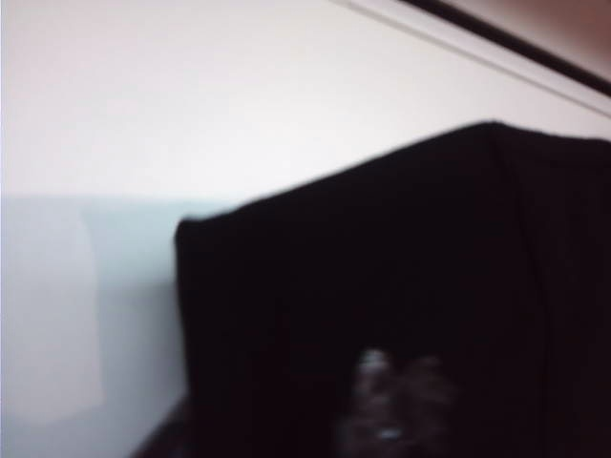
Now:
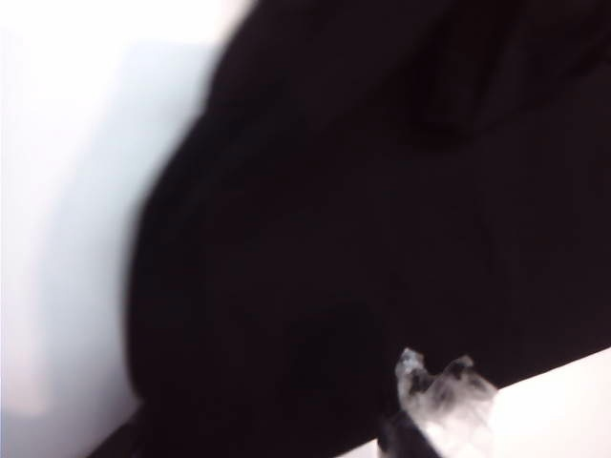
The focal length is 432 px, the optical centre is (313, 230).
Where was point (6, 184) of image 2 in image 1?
out of view
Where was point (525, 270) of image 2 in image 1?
out of view
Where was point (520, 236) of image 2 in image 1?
out of view
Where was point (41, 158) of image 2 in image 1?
out of view
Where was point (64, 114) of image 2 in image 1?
out of view
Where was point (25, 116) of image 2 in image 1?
out of view
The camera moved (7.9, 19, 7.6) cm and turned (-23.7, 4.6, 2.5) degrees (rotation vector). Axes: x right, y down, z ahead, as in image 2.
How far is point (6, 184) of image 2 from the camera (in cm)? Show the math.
In image 1: out of view, so can't triangulate
Depth by eye: about 8.4 cm
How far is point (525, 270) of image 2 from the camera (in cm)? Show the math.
In image 1: out of view, so can't triangulate
Depth by eye: about 18.5 cm
